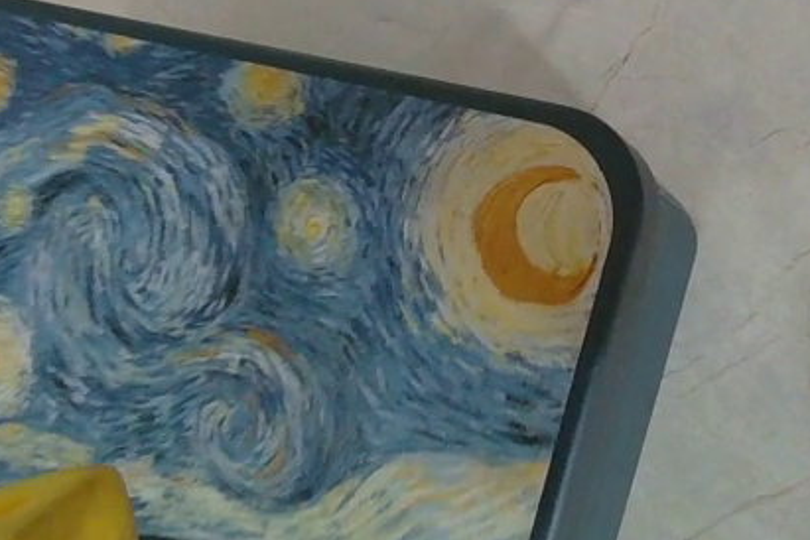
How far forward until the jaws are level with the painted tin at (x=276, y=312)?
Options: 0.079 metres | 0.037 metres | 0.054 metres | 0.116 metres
0.037 metres
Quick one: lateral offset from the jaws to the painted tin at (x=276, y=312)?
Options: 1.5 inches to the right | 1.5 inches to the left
1.5 inches to the left
